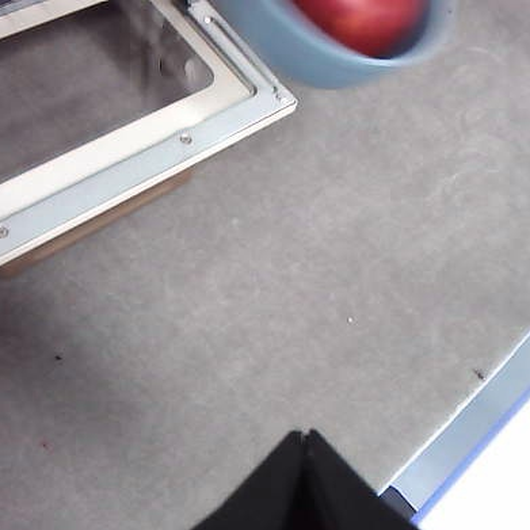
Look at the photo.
How much more must the gripper move forward for its fingers to be level with the blue bowl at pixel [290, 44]?
(1) 170 cm
(2) 21 cm
(3) 84 cm
(4) 42 cm
Answer: (2)
For alignment with the blue bowl, how should the TCP move sideways and vertically in the tool frame?
(1) left 1 cm; up 9 cm
(2) left 1 cm; down 9 cm
Answer: (1)
